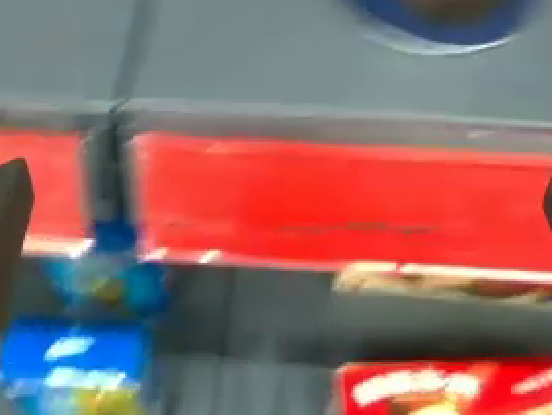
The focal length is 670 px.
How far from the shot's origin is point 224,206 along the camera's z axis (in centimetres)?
21.1

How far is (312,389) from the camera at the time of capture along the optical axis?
55.9 centimetres

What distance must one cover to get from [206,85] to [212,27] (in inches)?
1.04

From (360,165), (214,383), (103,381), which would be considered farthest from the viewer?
(214,383)

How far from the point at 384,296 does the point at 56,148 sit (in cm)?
44.3

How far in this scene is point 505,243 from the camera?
0.700 ft

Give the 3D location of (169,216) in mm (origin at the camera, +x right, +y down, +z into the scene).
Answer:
(-35, 3, 215)

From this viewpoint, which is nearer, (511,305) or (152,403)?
(152,403)

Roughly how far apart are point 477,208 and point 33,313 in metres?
0.424

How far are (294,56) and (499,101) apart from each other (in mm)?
65

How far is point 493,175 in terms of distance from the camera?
202mm

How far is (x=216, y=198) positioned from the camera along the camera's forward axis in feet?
0.688

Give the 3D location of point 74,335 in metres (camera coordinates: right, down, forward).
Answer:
(-0.146, 0.093, 0.480)

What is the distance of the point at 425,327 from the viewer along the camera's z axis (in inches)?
23.17

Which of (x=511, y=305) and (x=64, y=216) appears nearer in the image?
(x=64, y=216)

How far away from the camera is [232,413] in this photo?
54.8 centimetres

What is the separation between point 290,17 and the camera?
0.224 meters

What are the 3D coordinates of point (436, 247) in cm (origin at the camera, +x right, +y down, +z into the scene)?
(5.1, 1.3, 21.6)

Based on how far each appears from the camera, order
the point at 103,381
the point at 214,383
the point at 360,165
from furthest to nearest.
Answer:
1. the point at 214,383
2. the point at 103,381
3. the point at 360,165

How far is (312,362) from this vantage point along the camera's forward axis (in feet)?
1.876

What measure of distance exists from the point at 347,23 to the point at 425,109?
43 mm

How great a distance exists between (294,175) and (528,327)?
1.493ft
